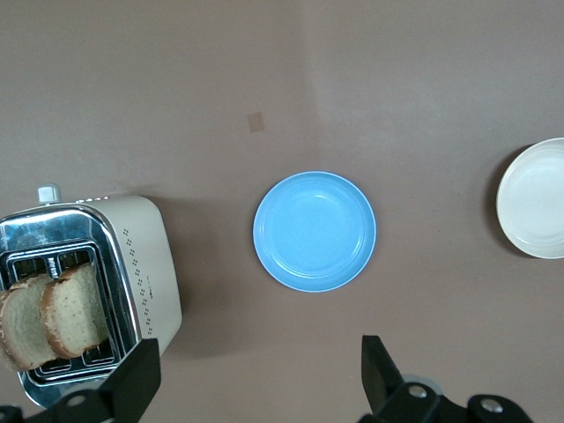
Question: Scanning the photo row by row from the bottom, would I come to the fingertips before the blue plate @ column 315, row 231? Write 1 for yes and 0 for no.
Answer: 1

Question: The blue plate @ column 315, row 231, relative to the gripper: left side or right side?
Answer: right

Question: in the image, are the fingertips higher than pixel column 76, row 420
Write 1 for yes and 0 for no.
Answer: 1

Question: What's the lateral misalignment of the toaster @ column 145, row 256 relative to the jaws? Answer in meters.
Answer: left 0.177 meters

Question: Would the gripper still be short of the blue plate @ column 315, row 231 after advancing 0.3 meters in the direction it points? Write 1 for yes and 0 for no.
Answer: 1

